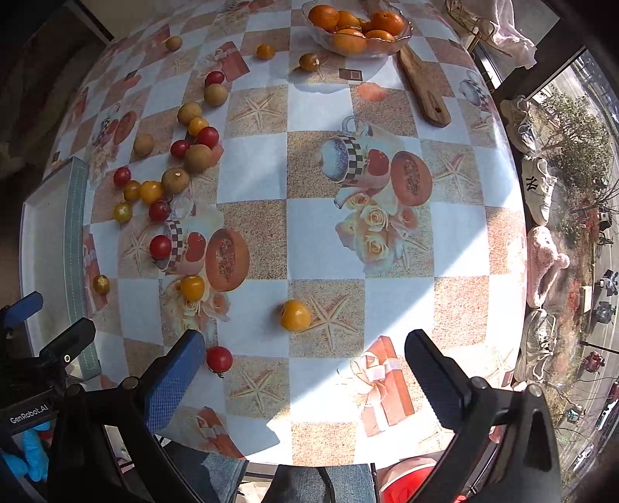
**If the yellow fruit at pixel 295,318 should be pushed toward the red tomato at pixel 123,173, do the fingers go on its left or right side in the camera image?**
Right

**Which way would a fan aimed from the red tomato at pixel 123,173 at the yellow fruit at pixel 295,318 push the air, left or right as seen by the camera?**
Right

